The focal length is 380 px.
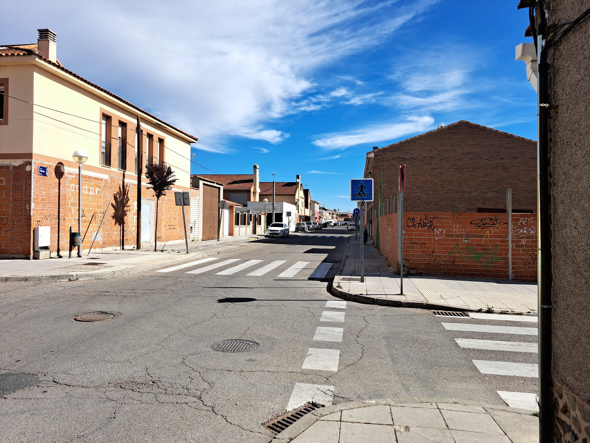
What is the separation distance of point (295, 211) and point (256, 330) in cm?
6613

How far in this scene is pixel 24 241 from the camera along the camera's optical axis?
13.9m

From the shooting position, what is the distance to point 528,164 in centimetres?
2880

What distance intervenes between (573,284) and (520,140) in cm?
3123

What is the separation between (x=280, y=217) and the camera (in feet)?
208

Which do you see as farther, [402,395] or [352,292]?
[352,292]

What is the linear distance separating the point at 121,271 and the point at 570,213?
12.0 m

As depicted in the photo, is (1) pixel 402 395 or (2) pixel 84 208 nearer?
(1) pixel 402 395

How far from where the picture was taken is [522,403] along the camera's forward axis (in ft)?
12.4

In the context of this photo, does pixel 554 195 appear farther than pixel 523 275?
No

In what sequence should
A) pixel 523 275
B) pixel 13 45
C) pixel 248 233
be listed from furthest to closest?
pixel 248 233 > pixel 13 45 > pixel 523 275

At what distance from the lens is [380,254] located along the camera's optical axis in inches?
773

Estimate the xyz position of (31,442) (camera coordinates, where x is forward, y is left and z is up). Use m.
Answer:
(2.97, 2.04, -1.70)

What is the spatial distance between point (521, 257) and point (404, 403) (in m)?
9.19

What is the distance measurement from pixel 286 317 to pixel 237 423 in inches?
144

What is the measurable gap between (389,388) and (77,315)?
555cm

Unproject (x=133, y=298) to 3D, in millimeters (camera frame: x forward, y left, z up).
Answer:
(8367, 3516, -1674)

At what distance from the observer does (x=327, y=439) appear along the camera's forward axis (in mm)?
3027

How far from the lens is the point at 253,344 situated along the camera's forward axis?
17.8ft

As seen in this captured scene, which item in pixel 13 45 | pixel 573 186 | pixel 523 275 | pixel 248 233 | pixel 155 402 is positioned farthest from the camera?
pixel 248 233

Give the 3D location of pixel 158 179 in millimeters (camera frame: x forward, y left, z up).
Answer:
(20734, 7370, 2289)

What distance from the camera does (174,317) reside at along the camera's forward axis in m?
6.82

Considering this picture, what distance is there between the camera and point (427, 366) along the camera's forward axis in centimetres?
470
